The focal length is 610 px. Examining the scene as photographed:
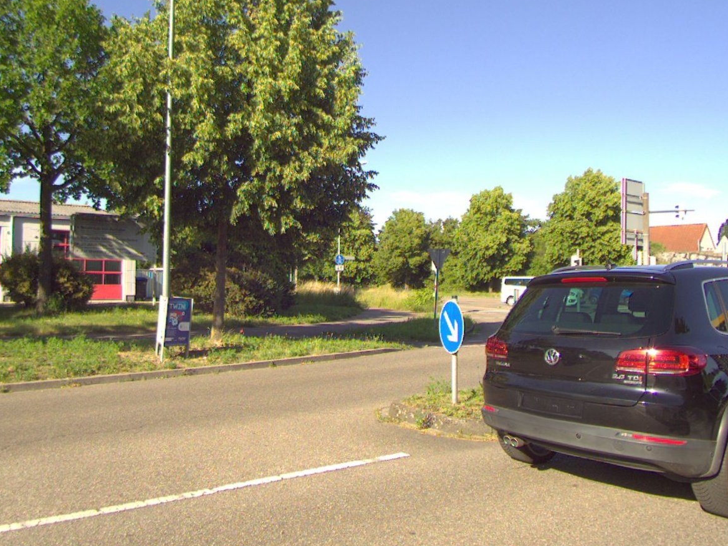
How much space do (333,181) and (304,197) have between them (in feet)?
6.84

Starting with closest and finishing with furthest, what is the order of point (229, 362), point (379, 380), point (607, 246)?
point (379, 380) < point (229, 362) < point (607, 246)

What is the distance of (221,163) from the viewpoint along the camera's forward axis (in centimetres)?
1250

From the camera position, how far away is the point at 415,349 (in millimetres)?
14770

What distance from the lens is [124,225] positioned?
2200cm

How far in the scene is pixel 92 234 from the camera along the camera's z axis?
21197 mm

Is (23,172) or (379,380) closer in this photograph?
(379,380)

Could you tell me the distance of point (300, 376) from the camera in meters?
9.91

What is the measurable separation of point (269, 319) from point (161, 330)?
10.2 metres

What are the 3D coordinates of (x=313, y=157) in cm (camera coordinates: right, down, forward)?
(-102, -220, 1211)

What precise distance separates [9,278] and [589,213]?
2233 inches

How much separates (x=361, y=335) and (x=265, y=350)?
20.9ft

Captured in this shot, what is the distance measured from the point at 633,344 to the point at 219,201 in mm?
10495

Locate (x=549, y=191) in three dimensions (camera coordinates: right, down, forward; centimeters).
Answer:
(1856, -804, 6571)

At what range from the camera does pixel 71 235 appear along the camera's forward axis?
68.1 feet

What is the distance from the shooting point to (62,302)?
18.5 metres

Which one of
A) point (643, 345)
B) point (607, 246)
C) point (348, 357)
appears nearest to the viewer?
point (643, 345)

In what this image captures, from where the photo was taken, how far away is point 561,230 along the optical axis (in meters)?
63.8

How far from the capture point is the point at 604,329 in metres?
4.42

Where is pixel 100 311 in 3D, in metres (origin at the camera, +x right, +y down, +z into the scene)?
(-8.52, 1.19, 18.93)

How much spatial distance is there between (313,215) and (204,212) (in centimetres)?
244

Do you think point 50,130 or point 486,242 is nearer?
point 50,130

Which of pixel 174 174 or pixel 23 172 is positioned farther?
pixel 23 172
